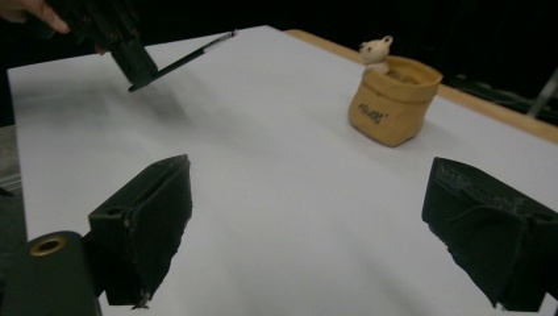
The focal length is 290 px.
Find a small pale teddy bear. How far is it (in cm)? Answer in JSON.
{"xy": [374, 49], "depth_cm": 29.0}
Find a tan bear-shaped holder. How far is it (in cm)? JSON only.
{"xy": [398, 88], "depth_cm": 28.1}
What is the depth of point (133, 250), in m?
0.06
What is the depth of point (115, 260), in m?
0.06
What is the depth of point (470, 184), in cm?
7.6
